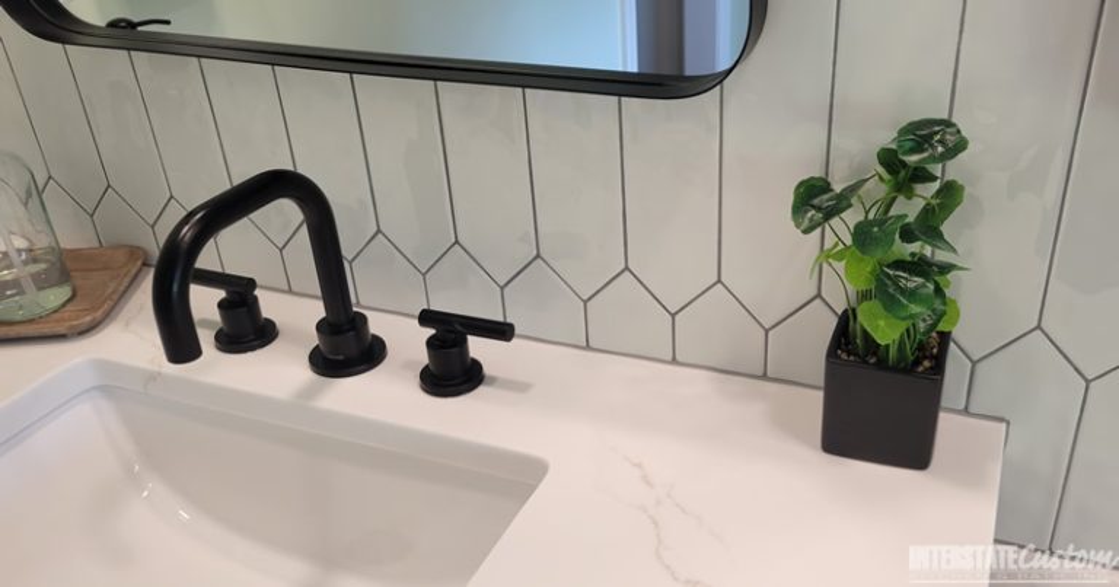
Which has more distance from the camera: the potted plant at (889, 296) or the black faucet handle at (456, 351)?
The black faucet handle.
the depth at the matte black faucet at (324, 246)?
139.3cm.
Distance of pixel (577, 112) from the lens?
132.6cm.
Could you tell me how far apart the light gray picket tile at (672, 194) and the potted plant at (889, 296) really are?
24.1cm.
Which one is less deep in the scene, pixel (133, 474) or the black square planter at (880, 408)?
The black square planter at (880, 408).
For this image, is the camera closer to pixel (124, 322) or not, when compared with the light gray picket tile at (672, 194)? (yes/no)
No.
